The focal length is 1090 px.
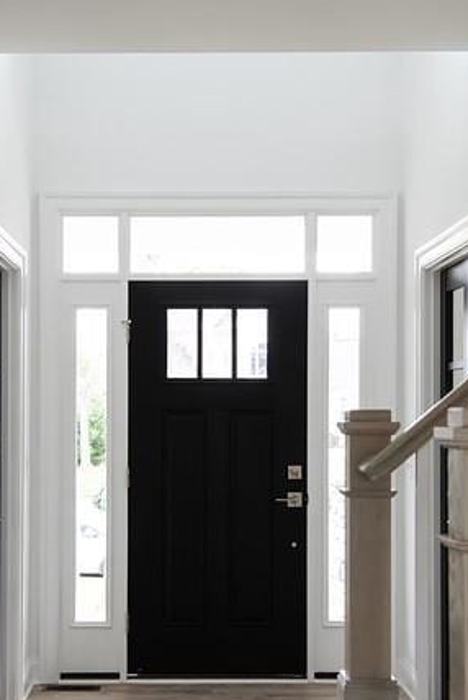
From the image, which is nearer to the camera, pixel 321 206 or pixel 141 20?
pixel 141 20

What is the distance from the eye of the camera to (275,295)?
558cm

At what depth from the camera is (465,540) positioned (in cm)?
170

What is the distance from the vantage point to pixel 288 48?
401 cm

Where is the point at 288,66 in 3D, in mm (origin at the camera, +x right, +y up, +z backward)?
(278, 1440, -5600)

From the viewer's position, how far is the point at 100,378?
5.56 metres

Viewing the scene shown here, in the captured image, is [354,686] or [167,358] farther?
[167,358]

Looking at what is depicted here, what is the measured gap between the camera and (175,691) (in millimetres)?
5295

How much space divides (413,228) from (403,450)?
260 centimetres

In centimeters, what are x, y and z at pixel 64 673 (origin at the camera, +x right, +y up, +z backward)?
(-86, -164, -546)

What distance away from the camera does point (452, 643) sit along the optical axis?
5.83ft

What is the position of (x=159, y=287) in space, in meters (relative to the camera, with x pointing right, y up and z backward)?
(-0.38, 0.32, -5.55)

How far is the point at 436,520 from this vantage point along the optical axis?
463cm

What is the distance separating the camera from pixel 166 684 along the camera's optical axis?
541 centimetres

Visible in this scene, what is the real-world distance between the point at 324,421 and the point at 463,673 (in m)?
3.84

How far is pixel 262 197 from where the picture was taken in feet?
18.2

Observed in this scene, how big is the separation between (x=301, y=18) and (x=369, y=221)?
2035 millimetres

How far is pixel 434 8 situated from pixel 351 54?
80.0 inches

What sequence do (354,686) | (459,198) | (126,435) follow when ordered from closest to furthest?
1. (354,686)
2. (459,198)
3. (126,435)

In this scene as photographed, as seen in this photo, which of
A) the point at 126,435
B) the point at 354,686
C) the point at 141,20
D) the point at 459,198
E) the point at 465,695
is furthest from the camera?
the point at 126,435

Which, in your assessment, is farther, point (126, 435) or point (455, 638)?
point (126, 435)

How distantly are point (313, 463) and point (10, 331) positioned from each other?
1671mm

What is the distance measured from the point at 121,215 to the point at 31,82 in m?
0.78
